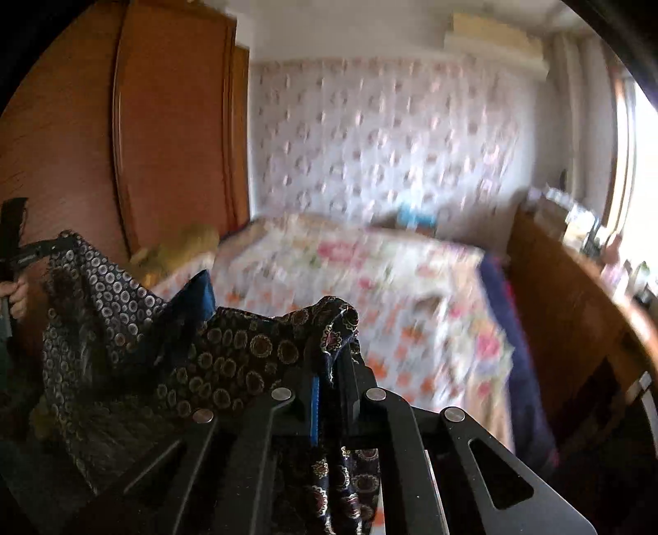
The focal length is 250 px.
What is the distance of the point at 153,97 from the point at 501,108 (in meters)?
2.36

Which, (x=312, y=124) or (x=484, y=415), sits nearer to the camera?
(x=484, y=415)

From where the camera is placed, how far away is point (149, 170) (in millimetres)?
784

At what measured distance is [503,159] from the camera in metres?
1.58

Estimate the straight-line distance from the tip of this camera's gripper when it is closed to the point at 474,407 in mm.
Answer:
646

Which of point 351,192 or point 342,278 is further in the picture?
point 351,192

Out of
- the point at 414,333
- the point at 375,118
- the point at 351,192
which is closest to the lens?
the point at 414,333

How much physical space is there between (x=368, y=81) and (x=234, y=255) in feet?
5.84

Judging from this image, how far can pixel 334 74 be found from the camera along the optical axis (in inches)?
64.19

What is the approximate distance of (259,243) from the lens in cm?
124.7

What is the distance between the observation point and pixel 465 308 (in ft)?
2.91

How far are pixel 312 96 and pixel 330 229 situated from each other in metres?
1.34

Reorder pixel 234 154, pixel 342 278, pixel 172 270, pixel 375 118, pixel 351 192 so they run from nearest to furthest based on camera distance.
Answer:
1. pixel 172 270
2. pixel 342 278
3. pixel 234 154
4. pixel 375 118
5. pixel 351 192

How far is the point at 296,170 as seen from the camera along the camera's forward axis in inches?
85.08

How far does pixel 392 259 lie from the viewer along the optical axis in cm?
124.0

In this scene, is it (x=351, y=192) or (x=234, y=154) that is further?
(x=351, y=192)

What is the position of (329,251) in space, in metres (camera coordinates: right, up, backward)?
(0.020, 0.164, -1.249)

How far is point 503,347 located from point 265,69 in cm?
271.9

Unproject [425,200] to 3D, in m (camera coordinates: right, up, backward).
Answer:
(0.851, 0.717, -1.991)

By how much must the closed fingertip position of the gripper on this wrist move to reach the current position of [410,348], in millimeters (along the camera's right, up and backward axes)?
(254, -153, -595)

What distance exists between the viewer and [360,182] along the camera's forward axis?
6.781 ft

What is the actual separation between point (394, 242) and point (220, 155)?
108.5 cm

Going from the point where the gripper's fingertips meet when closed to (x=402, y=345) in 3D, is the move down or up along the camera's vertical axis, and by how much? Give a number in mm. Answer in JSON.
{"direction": "down", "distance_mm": 147}

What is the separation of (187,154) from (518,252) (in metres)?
2.34

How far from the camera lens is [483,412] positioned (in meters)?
0.53

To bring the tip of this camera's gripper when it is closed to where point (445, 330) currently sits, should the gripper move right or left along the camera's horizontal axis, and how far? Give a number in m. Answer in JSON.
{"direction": "right", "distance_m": 0.399}

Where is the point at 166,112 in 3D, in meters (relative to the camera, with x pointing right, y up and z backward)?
(-0.668, 0.725, -0.739)
